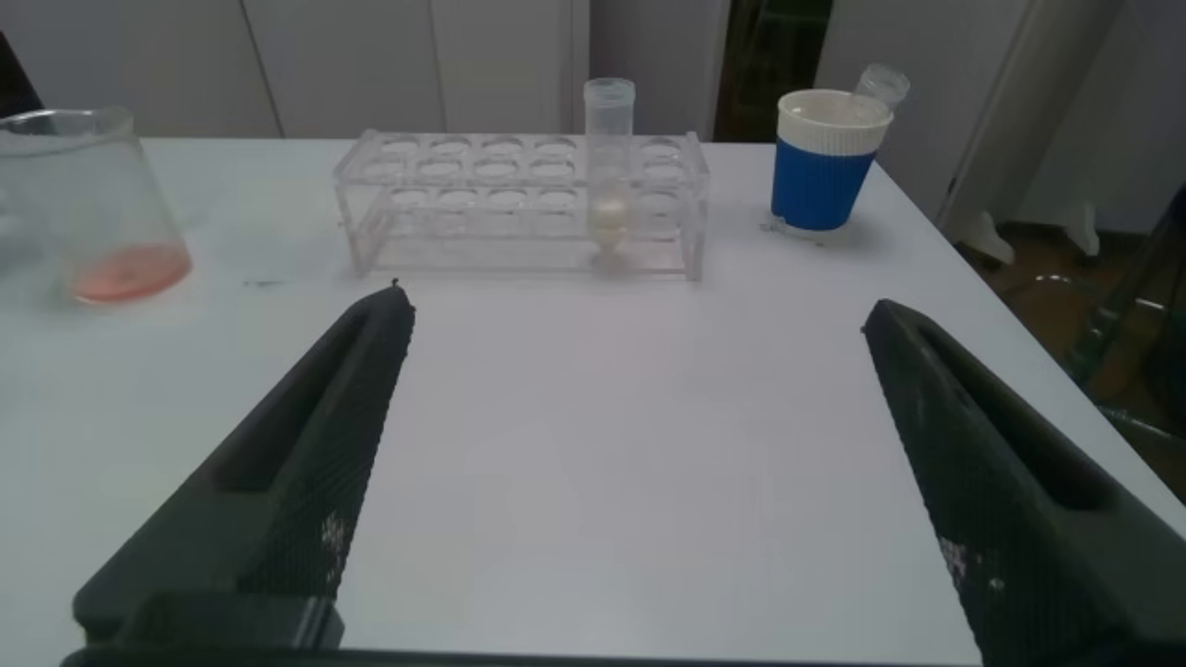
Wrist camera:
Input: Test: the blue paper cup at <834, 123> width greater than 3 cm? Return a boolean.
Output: True
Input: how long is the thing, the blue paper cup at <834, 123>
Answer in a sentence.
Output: Tip to tip, the blue paper cup at <834, 123> measures about 10.2 cm.
